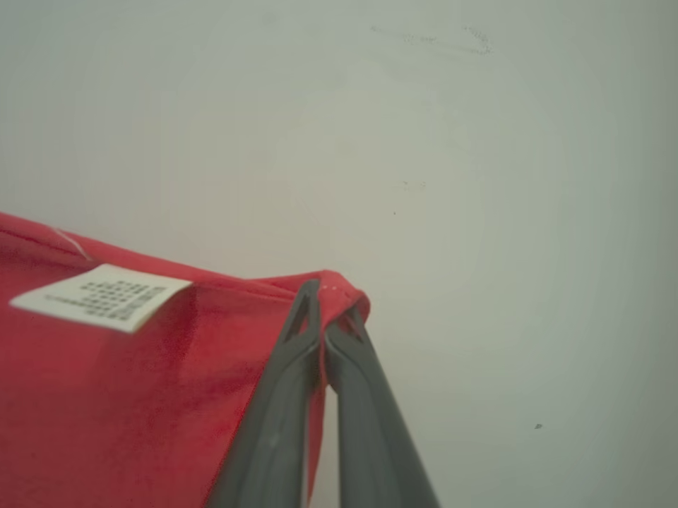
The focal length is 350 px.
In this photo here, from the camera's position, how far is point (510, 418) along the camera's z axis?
0.942 feet

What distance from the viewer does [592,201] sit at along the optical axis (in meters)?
0.258

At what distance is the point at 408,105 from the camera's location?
0.257 m

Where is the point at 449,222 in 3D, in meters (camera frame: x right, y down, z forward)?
(0.081, -0.023, 0.258)

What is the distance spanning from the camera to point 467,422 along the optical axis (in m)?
0.289

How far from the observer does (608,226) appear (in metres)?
0.258

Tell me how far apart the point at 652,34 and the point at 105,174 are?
417 mm

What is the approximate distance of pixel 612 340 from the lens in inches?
10.21

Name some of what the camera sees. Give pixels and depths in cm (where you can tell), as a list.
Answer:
- plain pale wall (484, 176): 25.8 cm
- white label (99, 297)

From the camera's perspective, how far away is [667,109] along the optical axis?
0.258 m

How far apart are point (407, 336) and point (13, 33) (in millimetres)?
368

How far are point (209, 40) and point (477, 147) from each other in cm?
20.6

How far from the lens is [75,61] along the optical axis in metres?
0.251

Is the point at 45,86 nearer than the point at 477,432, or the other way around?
the point at 45,86

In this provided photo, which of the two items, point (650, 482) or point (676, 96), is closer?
point (676, 96)

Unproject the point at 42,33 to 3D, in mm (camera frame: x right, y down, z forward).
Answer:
(-210, -157, 243)
